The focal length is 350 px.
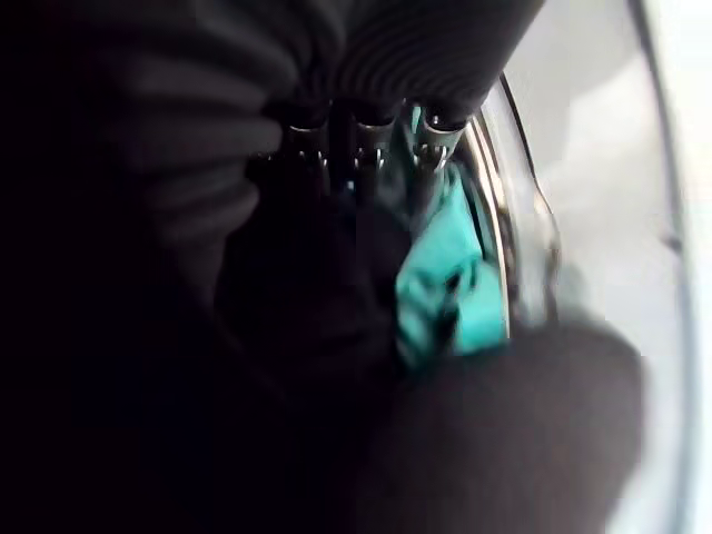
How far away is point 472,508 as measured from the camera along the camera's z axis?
91 mm

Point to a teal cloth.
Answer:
(439,302)

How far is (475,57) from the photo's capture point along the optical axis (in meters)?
0.073

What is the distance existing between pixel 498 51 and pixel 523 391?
9.3 centimetres

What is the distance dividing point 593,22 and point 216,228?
0.129m

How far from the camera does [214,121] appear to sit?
64mm

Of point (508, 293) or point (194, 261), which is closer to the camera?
point (194, 261)

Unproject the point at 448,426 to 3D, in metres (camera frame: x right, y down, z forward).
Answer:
(0.032, 0.040, 0.100)

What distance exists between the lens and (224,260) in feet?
0.264

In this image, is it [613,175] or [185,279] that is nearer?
[185,279]

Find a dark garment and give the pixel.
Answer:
(313, 289)

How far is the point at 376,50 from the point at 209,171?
1.63 inches

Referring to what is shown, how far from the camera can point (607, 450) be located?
11.0cm

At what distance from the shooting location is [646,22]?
0.356 ft

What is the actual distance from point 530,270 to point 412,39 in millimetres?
99

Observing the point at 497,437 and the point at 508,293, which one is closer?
the point at 497,437

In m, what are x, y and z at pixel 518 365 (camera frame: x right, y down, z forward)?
(0.059, 0.026, 0.114)

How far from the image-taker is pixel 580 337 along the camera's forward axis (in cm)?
12.9

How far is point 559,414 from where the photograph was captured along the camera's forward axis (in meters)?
0.111
